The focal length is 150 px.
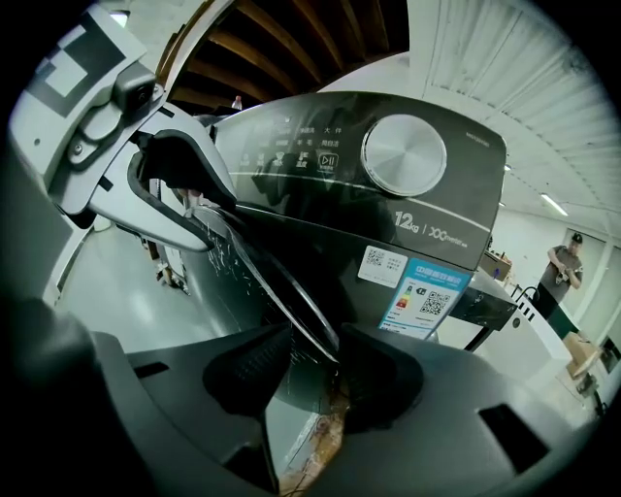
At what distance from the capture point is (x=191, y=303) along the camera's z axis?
863mm

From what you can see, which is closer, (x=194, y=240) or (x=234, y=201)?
(x=194, y=240)

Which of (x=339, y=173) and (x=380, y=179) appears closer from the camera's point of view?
(x=380, y=179)

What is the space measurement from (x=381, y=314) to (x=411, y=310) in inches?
1.32

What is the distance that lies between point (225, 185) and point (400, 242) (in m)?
0.175

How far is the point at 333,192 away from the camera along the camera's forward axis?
0.136 m

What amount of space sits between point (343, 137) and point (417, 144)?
6.6cm

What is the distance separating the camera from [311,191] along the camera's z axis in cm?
14.4

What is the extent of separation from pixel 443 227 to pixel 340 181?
10.5 centimetres

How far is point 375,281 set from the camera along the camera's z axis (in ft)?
0.468

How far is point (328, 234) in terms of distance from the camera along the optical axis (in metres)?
0.149

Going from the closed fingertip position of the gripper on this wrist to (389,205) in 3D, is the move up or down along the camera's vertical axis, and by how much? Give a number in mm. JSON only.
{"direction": "up", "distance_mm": 92}

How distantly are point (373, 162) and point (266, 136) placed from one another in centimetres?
13.1

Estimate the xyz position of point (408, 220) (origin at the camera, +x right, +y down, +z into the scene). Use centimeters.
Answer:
(8.7, -2.6, 11.6)

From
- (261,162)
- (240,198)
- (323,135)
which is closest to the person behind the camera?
(323,135)

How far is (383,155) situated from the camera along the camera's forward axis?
0.320ft

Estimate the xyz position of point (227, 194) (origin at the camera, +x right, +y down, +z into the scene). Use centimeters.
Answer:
(-8.2, -5.4, 12.9)

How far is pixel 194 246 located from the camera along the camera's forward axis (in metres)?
0.102

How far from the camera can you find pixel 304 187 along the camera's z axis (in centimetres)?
14.6

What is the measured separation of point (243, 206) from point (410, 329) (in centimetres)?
26.6

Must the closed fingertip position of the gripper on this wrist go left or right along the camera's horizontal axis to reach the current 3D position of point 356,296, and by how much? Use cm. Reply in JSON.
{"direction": "right", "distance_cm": 5.8}

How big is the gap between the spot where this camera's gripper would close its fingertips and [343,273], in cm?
6.9

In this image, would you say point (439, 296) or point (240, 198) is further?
point (240, 198)

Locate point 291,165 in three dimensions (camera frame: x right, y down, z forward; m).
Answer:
(-0.021, -0.090, 0.145)

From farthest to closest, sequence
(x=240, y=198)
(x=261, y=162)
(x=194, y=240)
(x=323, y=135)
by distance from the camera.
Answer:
(x=240, y=198) > (x=261, y=162) > (x=323, y=135) > (x=194, y=240)

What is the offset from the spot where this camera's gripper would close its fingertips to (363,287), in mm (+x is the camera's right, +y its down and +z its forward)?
(63, -12, 43)

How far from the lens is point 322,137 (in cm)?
12.4
